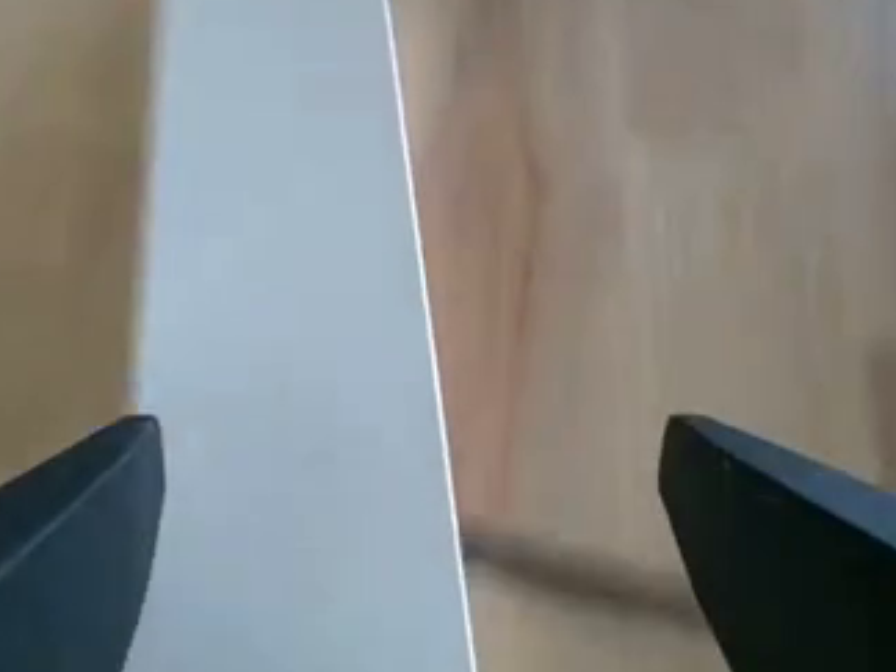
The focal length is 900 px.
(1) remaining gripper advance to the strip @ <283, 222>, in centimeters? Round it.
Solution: 6
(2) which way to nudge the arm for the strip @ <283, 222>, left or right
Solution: left
